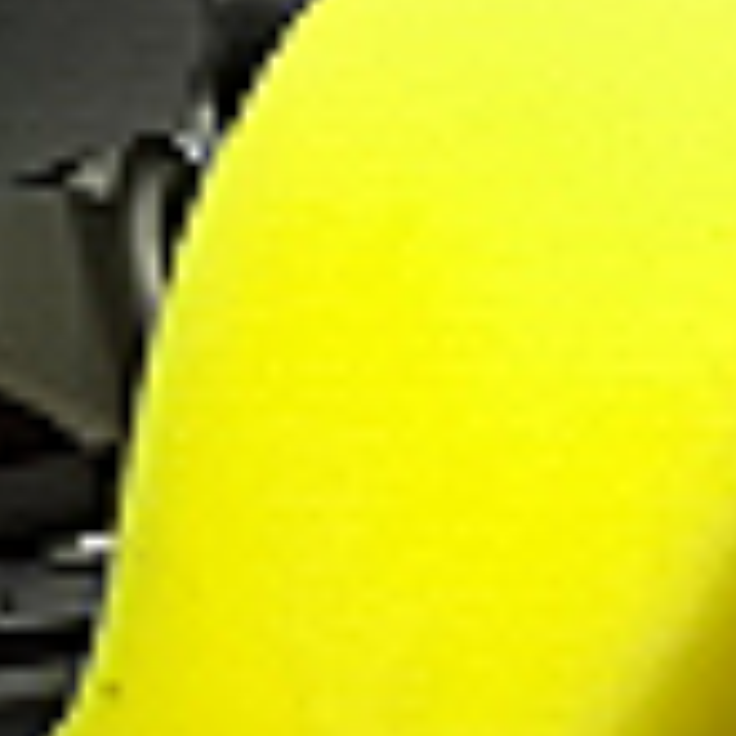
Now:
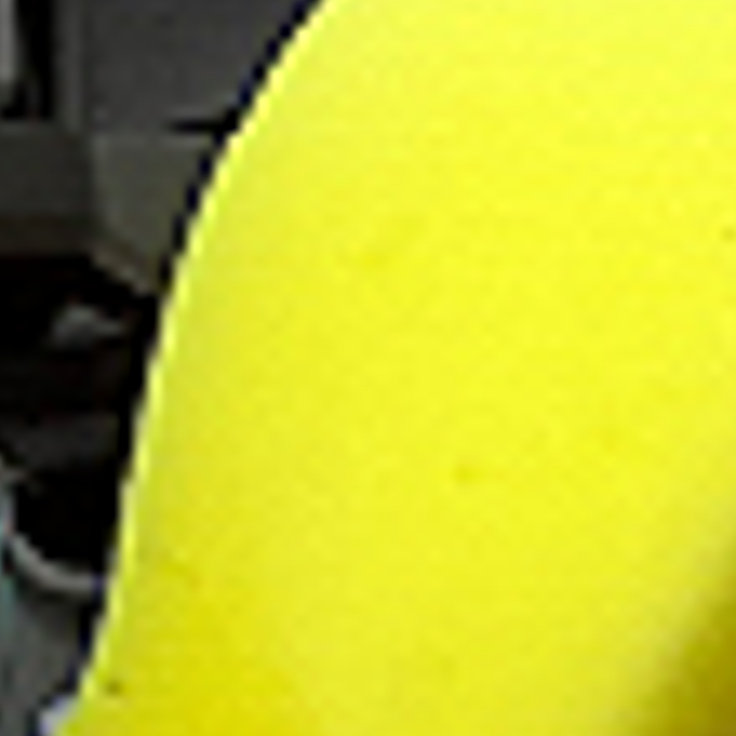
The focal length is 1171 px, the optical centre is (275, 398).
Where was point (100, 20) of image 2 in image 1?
out of view
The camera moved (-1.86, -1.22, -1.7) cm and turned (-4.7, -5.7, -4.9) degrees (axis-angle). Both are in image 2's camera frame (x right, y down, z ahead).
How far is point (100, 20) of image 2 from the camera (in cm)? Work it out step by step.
Same point in image 1: out of view, so can't triangulate
Depth by eye ≈ 56.2 cm
